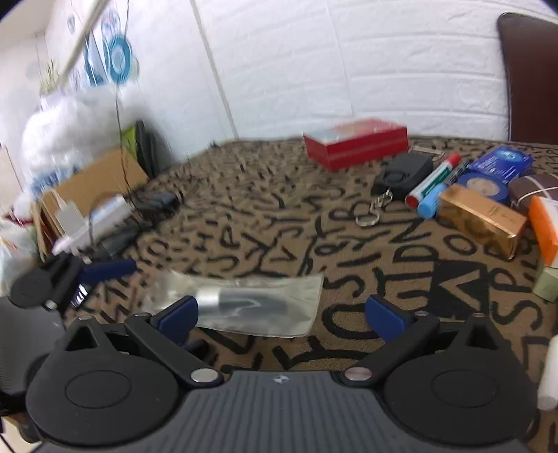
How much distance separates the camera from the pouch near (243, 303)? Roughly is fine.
Approx. 6 inches
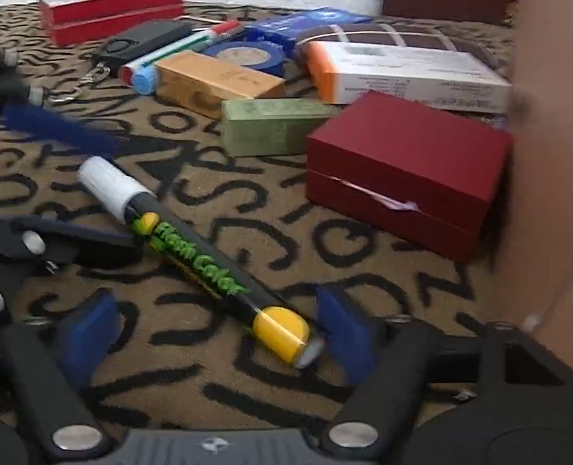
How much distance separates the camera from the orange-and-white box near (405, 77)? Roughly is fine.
Approx. 9 inches
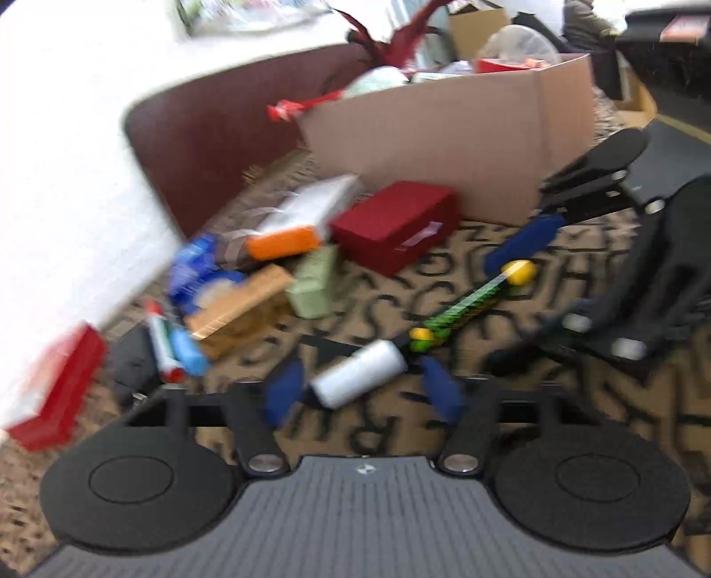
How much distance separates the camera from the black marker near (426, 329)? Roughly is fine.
Approx. 6 inches
